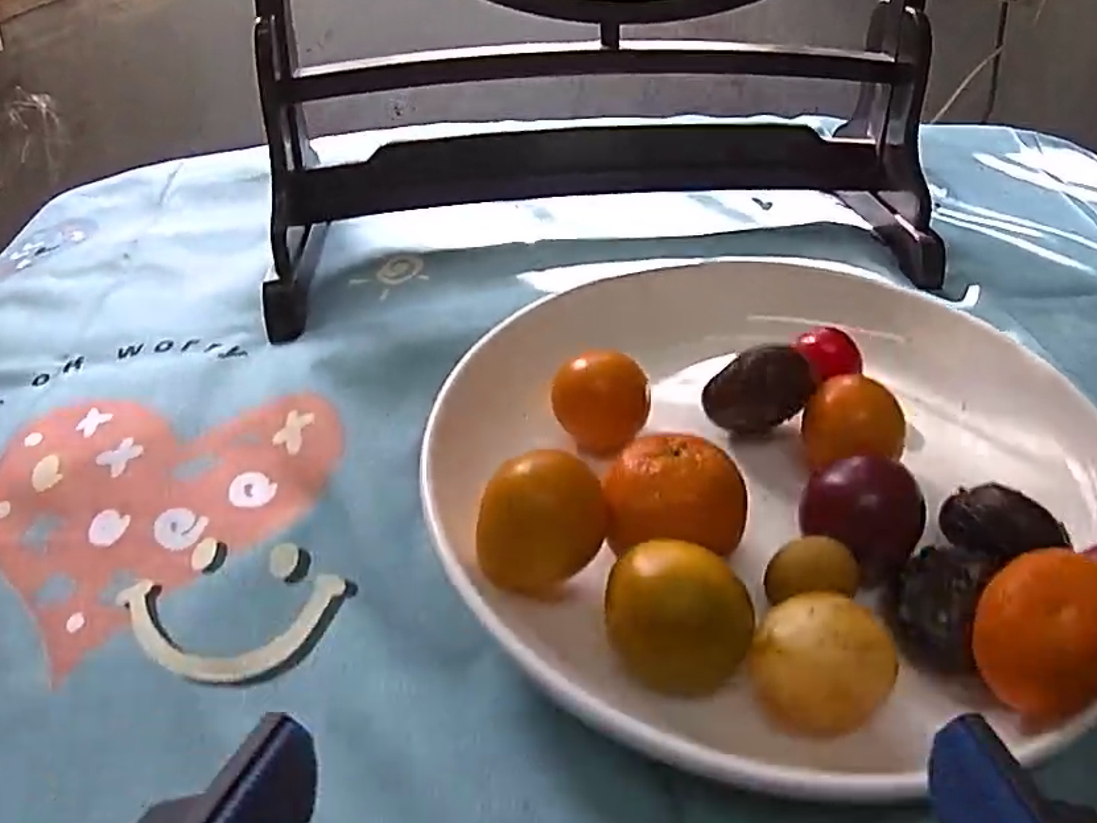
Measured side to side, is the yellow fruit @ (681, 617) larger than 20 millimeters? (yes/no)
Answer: Yes.
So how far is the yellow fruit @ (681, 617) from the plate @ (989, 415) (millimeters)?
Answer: 191 millimeters.
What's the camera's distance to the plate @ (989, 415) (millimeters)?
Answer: 318 millimeters.
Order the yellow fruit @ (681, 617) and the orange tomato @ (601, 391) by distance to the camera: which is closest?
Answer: The yellow fruit.
